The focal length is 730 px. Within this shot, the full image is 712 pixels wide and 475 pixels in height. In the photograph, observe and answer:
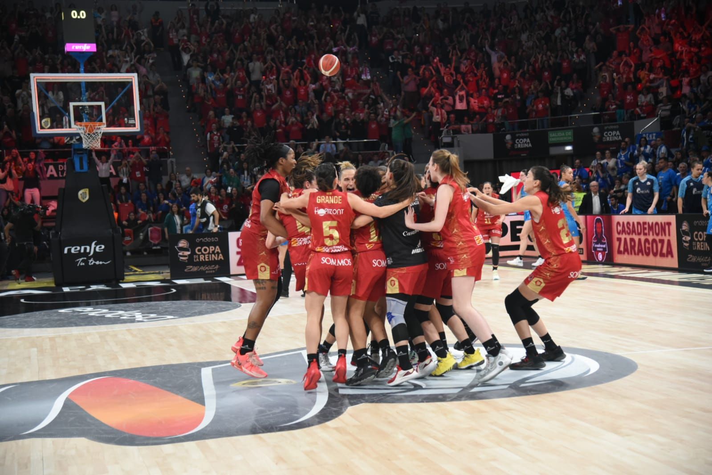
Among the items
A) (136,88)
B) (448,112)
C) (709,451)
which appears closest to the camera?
(709,451)

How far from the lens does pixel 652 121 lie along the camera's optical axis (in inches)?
804

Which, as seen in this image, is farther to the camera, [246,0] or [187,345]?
[246,0]

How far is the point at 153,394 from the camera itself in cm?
616

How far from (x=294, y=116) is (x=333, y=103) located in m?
1.71

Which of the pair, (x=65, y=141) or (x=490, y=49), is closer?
(x=65, y=141)

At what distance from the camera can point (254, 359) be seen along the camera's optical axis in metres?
6.79

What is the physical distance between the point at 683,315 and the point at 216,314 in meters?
6.44

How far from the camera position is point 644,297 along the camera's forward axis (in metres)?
10.9

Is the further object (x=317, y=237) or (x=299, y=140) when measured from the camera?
(x=299, y=140)

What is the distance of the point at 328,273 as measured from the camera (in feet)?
20.0

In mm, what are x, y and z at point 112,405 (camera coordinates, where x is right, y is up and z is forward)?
(-1948, -1341, 5879)

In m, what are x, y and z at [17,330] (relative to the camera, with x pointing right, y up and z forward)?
(-4.64, -1.28, 10.09)

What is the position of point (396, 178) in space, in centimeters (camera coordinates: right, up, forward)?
(34, 50, 619)

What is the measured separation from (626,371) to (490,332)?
1280mm

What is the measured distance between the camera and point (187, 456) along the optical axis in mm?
4570

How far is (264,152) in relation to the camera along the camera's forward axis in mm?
6598

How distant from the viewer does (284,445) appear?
471cm

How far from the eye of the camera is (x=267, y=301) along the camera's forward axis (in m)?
6.77

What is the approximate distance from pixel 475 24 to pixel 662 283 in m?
17.6

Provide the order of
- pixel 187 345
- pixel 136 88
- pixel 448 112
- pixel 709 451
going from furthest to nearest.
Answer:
1. pixel 448 112
2. pixel 136 88
3. pixel 187 345
4. pixel 709 451

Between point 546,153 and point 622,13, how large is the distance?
257 inches

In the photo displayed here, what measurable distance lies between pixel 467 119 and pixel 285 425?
20130mm
